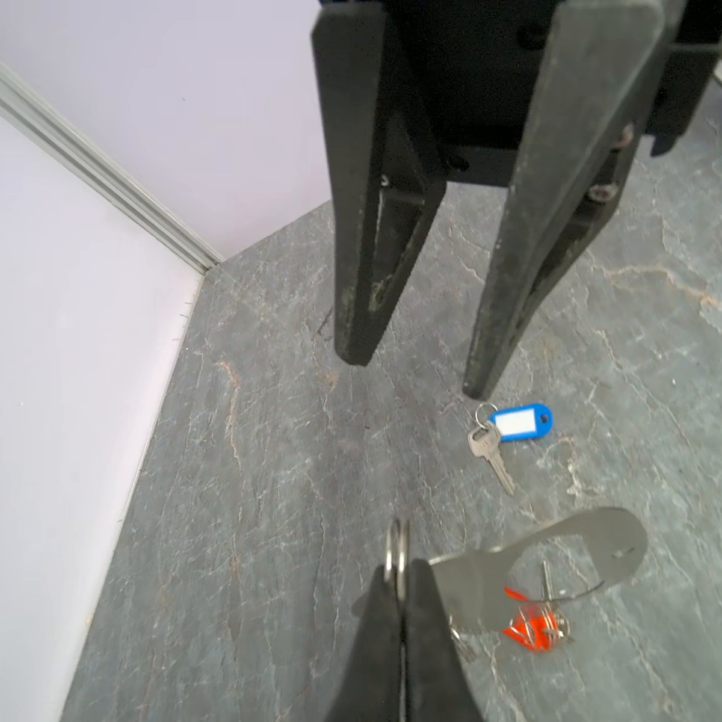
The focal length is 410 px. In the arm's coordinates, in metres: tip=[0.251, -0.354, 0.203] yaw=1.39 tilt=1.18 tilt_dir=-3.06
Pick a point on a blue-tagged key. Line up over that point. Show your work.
Blue-tagged key: at (526, 422)
Where the gripper would land: (573, 639)
Error right in the image ≈ 0.002 m
Error up in the image ≈ 0.119 m
Image right, in the arm's axes = (cos(yaw), sin(yaw)) = (cos(1.39), sin(1.39)) = (0.180, 0.984)
Image up, in the arm's axes = (-sin(yaw), cos(yaw)) = (-0.984, 0.180)
Move = error right * image right + error up * image up = 0.002 * (0.180, 0.984) + 0.119 * (-0.984, 0.180) = (-0.117, 0.023) m
Goal = tip + move = (0.251, -0.354) + (-0.117, 0.023) = (0.134, -0.331) m
Length of the move = sqrt((-0.117)^2 + 0.023^2) = 0.119 m
Lined up before moving (within 0.02 m)? 0.119 >= 0.02, so no
